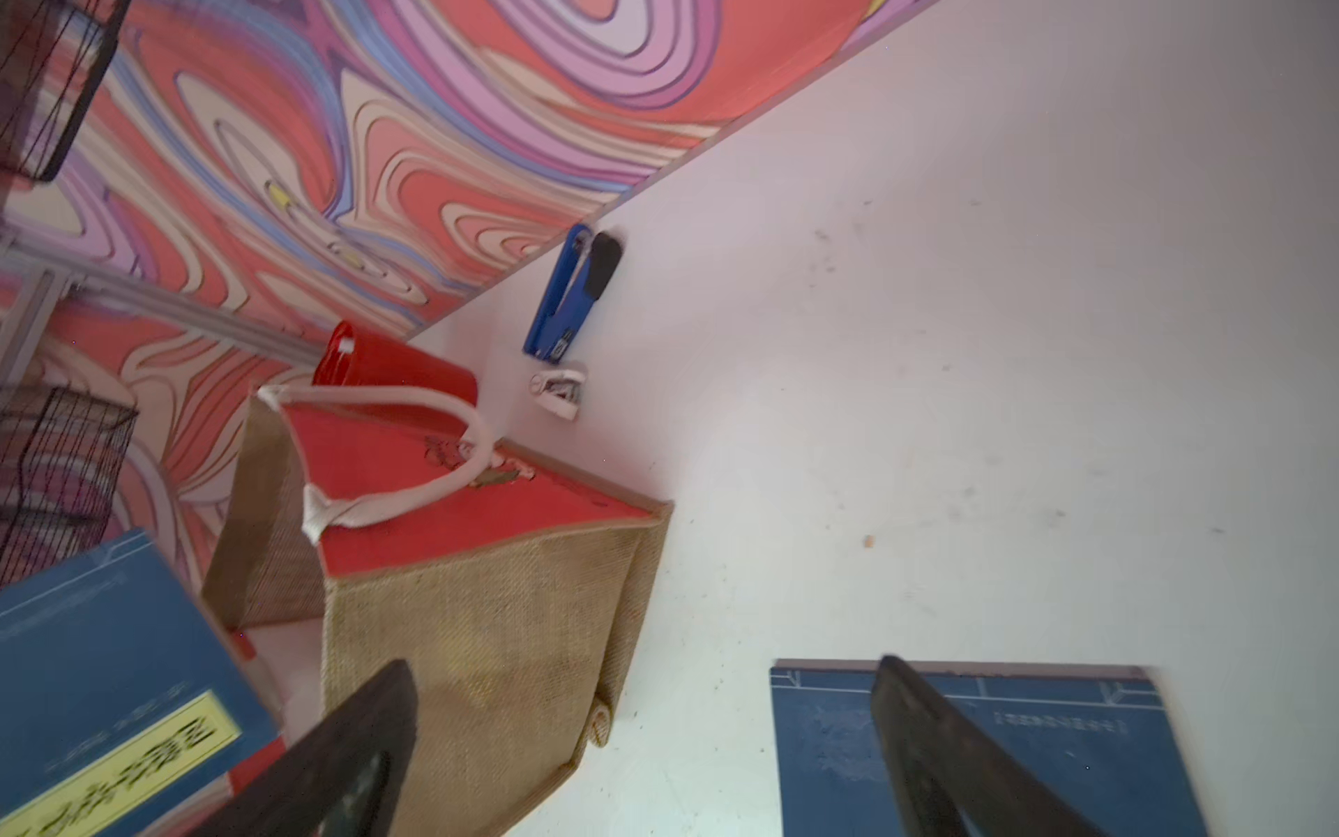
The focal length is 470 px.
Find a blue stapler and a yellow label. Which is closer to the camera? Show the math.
Blue stapler: at (593, 251), depth ~ 51.5 cm
Yellow label: at (95, 797), depth ~ 22.0 cm
Comparison: 22.0 < 51.5
Answer: yellow label
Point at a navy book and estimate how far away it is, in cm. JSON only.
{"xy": [1081, 725], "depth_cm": 23.1}
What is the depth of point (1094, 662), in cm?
23.6
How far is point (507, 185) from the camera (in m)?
0.573
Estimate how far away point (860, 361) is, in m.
0.342
